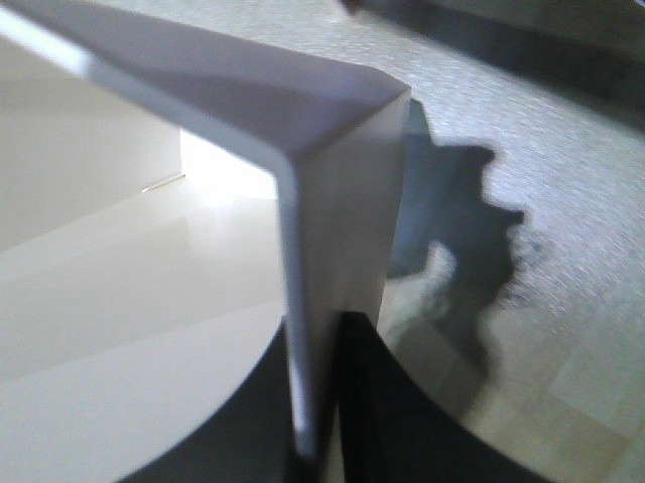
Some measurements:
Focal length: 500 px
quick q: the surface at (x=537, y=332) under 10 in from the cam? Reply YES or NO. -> NO
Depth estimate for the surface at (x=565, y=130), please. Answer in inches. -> Looking through the camera, the surface at (x=565, y=130) is about 23.4 in away.
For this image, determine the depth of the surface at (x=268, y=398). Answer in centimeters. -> The distance between the lens and the surface at (x=268, y=398) is 7.9 cm.
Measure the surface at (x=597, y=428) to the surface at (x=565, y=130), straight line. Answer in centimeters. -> Between the surface at (x=597, y=428) and the surface at (x=565, y=130), the distance is 37.1 cm.
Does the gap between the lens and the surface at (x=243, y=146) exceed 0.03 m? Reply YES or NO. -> YES
